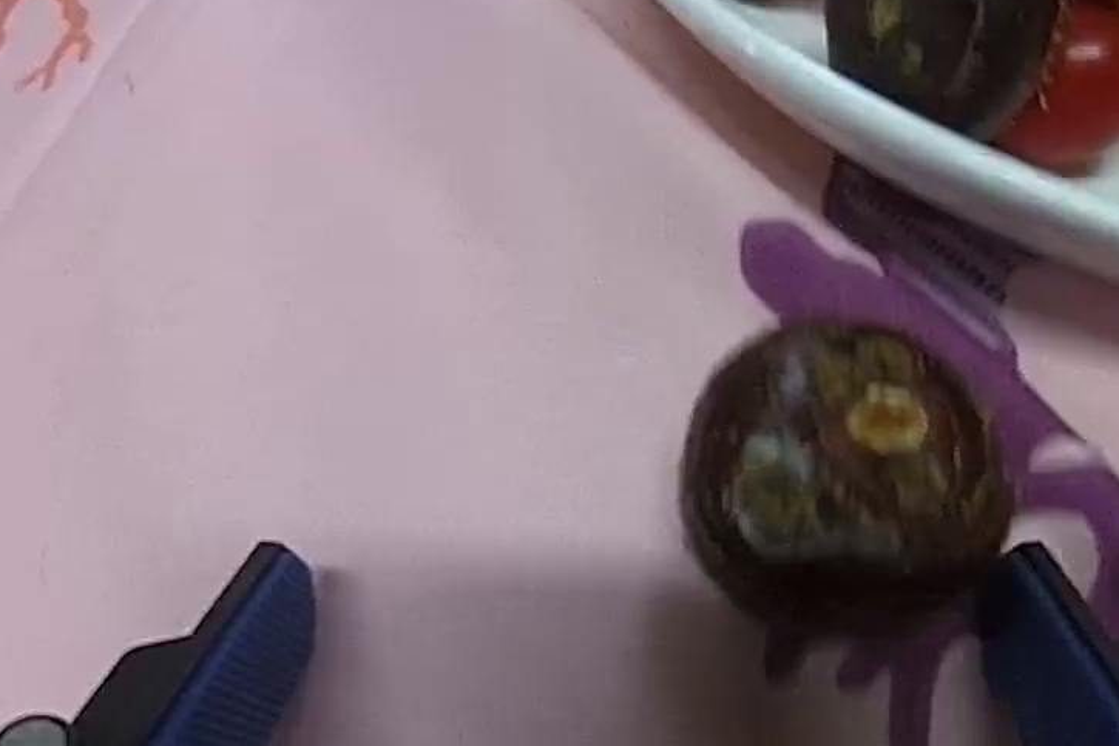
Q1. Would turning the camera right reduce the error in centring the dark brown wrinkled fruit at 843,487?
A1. Yes.

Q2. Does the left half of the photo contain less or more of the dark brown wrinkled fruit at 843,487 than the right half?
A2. Less.

